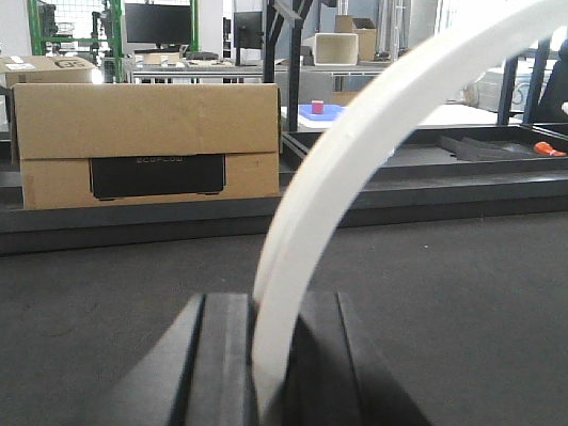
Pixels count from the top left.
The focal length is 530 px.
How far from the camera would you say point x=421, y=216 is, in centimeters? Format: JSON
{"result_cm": 114.4}
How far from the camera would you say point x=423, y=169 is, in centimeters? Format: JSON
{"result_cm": 125.1}
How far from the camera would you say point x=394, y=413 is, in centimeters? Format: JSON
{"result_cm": 7.4}
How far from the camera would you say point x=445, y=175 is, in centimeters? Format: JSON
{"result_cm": 129.2}
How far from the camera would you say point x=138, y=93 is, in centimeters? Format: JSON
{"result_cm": 89.9}
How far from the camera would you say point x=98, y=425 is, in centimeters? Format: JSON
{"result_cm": 6.6}
